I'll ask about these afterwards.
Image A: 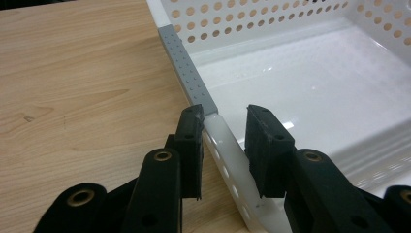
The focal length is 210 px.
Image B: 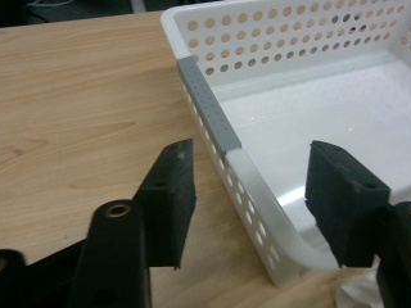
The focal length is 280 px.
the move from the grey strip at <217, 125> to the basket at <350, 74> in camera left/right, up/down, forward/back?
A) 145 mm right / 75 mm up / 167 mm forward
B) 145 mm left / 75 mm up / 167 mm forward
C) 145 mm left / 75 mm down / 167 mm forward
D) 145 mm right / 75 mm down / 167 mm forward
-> A
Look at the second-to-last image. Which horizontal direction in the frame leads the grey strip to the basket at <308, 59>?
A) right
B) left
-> A
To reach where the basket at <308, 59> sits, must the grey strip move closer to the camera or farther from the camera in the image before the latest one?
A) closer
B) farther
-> B
